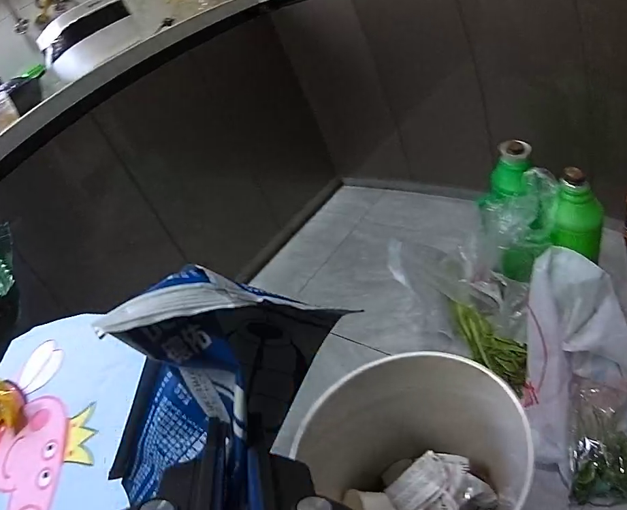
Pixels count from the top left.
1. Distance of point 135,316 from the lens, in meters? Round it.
0.10
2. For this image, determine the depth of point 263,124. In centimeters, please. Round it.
127
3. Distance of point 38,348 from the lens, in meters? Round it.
0.39
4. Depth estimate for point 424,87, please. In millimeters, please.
1101
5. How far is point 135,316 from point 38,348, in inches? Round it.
16
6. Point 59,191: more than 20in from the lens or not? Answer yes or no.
Yes
